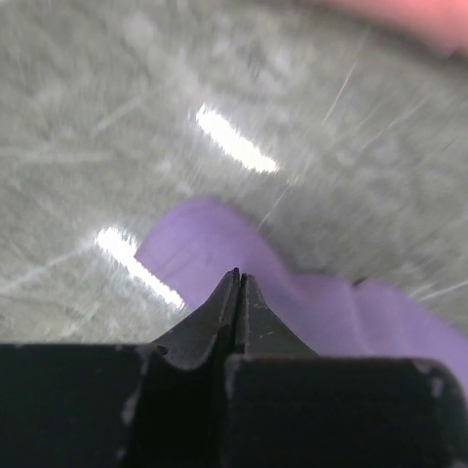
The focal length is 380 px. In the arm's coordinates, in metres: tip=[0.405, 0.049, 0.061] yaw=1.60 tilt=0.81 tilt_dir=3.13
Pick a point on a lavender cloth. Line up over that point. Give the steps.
Lavender cloth: pixel (201, 239)
Where the gripper would land: (242, 267)
Error right in the picture ≈ -0.020 m
Error up in the picture ≈ 0.014 m
Picture right, in the arm's axes = (cos(yaw), sin(yaw)) = (cos(1.60), sin(1.60)) = (-0.029, 1.000)
Picture up, in the arm's axes = (-sin(yaw), cos(yaw)) = (-1.000, -0.029)
Move = error right × picture right + error up × picture up = -0.020 × (-0.029, 1.000) + 0.014 × (-1.000, -0.029) = (-0.013, -0.020) m
Goal = tip + move = (0.405, 0.049) + (-0.013, -0.020) = (0.392, 0.029) m
Distance to move = √((-0.013)² + (-0.020)²) = 0.024 m
Lined up already (within 0.02 m)? 0.024 ≥ 0.02, so no
